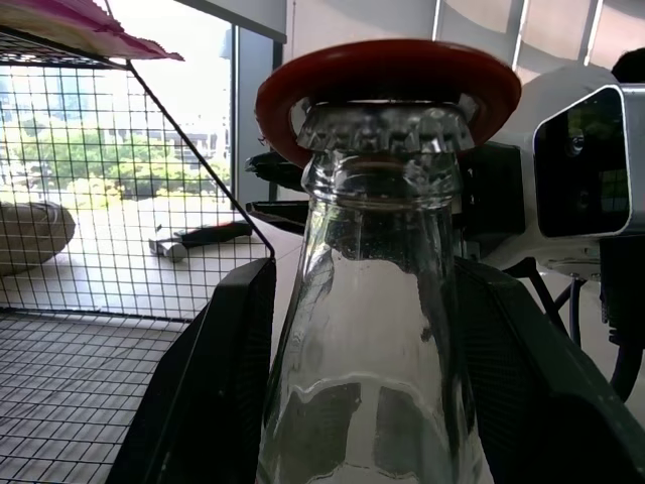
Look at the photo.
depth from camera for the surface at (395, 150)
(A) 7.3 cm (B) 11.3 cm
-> A
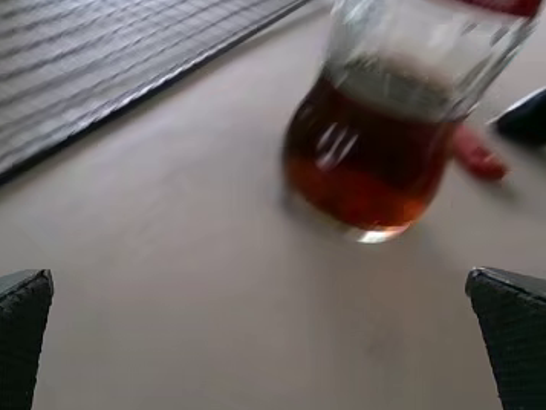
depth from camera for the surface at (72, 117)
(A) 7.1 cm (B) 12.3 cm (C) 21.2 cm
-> C
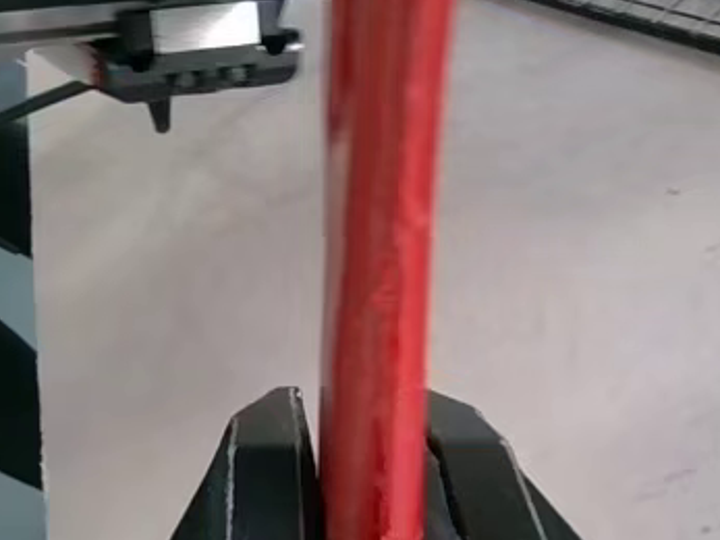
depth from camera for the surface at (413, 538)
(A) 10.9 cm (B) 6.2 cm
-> B
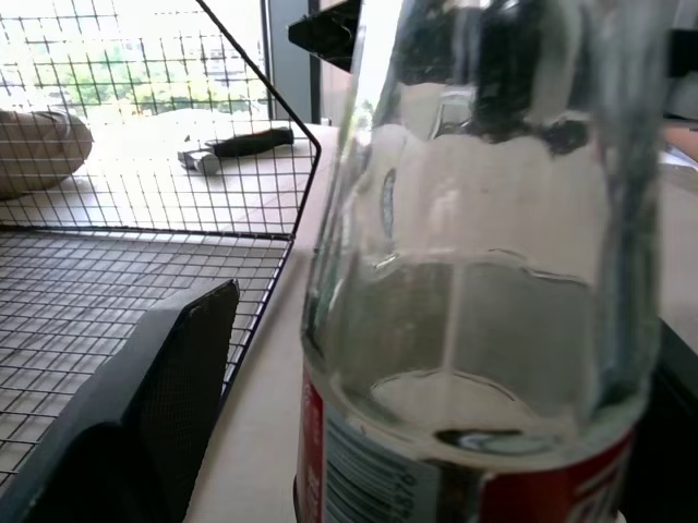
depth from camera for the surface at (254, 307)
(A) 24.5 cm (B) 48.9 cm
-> A
